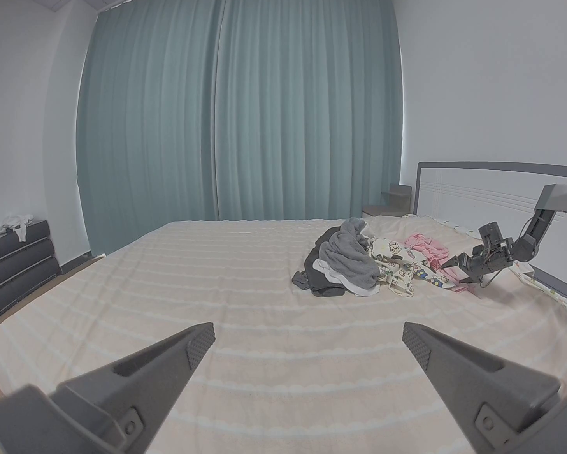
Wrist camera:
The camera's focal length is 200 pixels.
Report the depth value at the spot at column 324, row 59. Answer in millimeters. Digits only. 1392
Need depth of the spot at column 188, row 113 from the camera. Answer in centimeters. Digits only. 150
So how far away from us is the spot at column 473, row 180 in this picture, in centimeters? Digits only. 80
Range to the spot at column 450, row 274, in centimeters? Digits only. 54
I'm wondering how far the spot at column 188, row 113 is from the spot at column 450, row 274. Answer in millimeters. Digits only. 2024
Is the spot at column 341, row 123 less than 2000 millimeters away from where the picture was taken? yep
